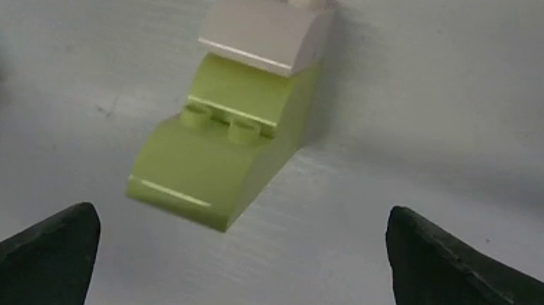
**Question:** How far left or right of the fingertips is the lime green lego at [207, 161]? Roughly is fine. Use a full sentence.
**Answer:** The arm's lateral step to align the jaws with the lime green lego at [207, 161] is 1 cm left.

**Question:** Can you tell how far the lime green lego at [207, 161] is from the camera? Roughly is fine. Use a full sentence.
**Answer:** The estimated depth of the lime green lego at [207, 161] from the camera is 16 cm.

